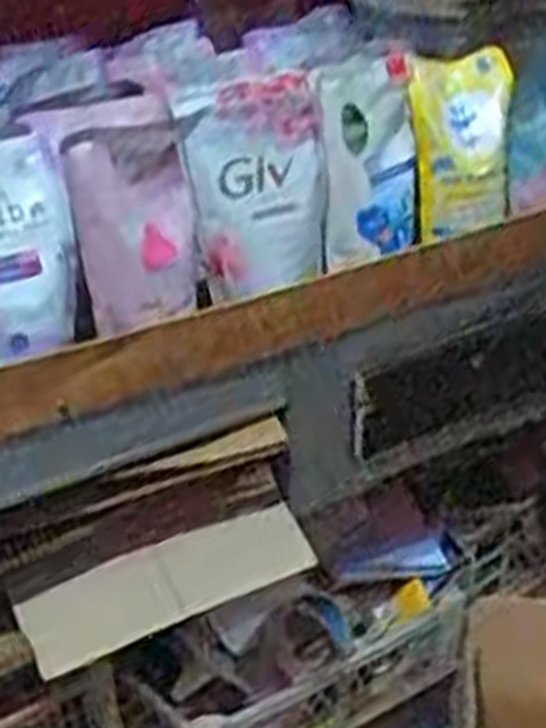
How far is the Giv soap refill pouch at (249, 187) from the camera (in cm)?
112.3
